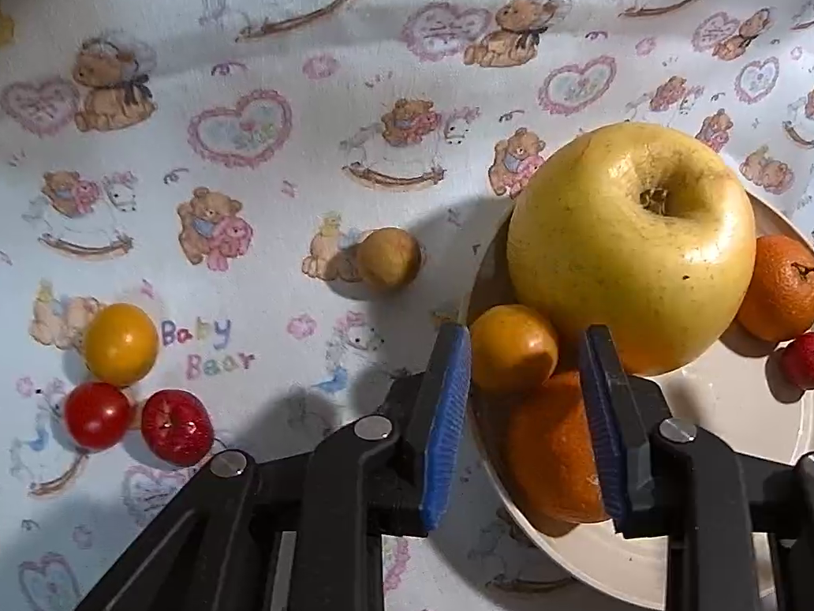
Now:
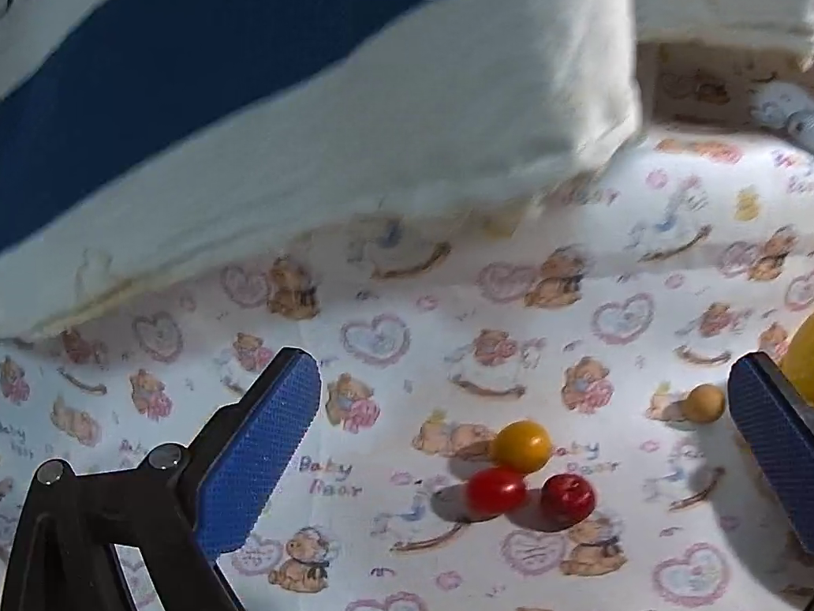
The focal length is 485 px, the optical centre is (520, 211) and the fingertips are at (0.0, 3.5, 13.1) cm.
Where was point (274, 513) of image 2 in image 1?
out of view
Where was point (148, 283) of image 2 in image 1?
out of view
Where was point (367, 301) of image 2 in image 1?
out of view
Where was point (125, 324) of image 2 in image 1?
out of view
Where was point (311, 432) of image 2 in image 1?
out of view
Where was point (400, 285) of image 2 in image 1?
out of view
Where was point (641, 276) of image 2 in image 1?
[252, 63]
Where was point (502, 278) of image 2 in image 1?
[32, 101]
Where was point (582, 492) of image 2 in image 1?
[187, 424]
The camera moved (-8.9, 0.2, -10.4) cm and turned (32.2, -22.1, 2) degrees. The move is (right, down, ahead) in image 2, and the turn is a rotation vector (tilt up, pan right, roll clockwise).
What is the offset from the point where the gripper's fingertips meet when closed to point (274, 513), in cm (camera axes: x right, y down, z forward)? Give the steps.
Match in image 1: out of view, so can't triangulate
Depth by eye ≈ 18.4 cm
Right of the camera ≈ -12.2 cm
Down from the camera ≈ 15.0 cm
From the fingertips = (right, down, depth) - fingertips = (-12.2, 15.0, 18.4) - (0.0, 3.5, 13.1) = (-12.2, 11.5, 5.3) cm
If I closed now, would that point be between the fingertips? no
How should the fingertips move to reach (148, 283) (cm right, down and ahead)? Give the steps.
Match in image 1: out of view, so can't triangulate
Depth by eye ≈ 13.9 cm
Right of the camera ≈ -13.7 cm
Down from the camera ≈ 2.6 cm
From the fingertips = (right, down, depth) - fingertips = (-13.7, 2.6, 13.9) - (0.0, 3.5, 13.1) = (-13.7, -0.9, 0.8) cm
If I closed now, would that point be between the fingertips? no
